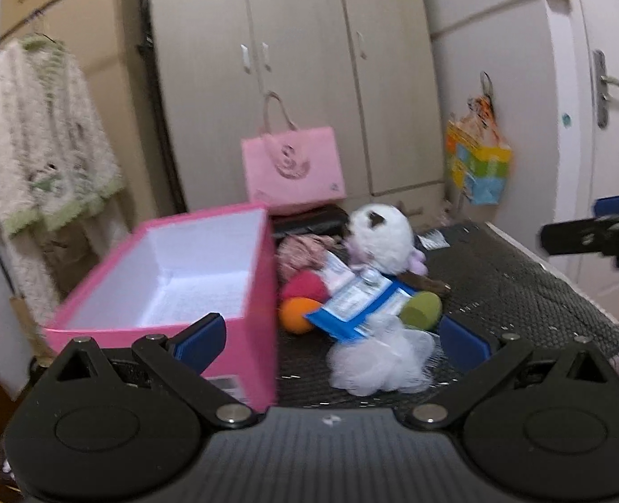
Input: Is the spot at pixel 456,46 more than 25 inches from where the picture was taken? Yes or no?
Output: yes
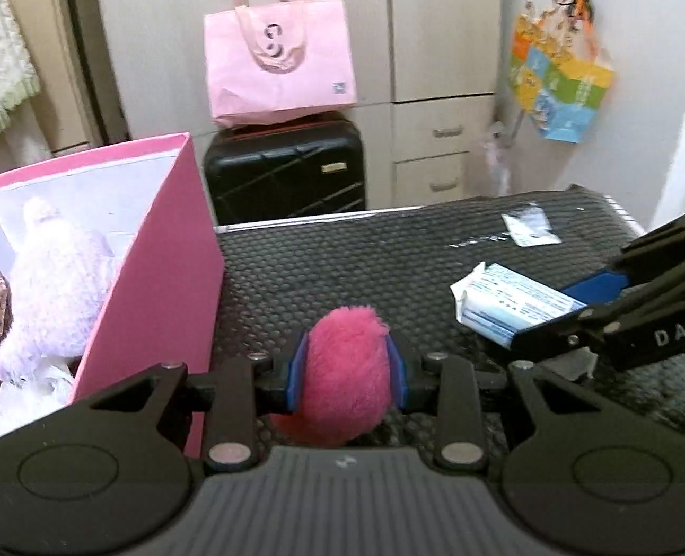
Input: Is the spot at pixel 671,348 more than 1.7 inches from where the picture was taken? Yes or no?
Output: yes
